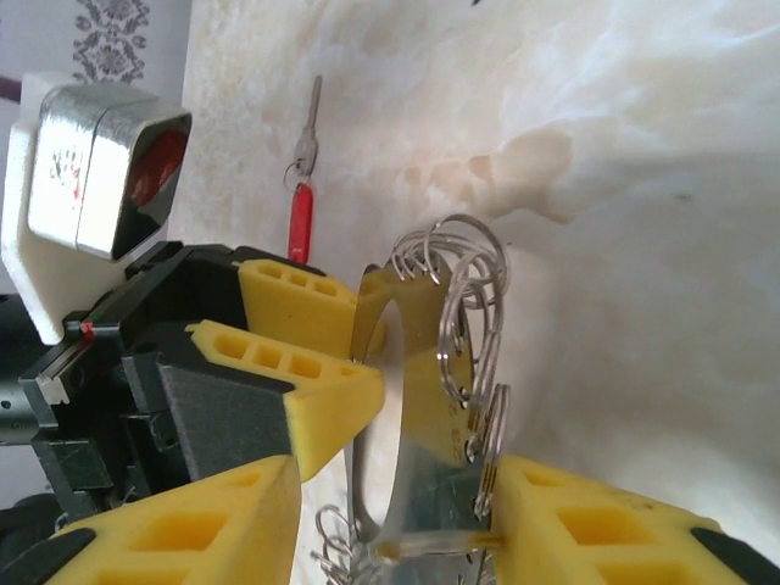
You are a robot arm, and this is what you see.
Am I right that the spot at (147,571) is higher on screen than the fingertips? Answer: no
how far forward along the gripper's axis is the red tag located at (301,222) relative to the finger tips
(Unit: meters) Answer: approximately 0.186 m
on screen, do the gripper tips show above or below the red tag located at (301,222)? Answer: below
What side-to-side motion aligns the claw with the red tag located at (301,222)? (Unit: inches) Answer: 1.9 in to the left
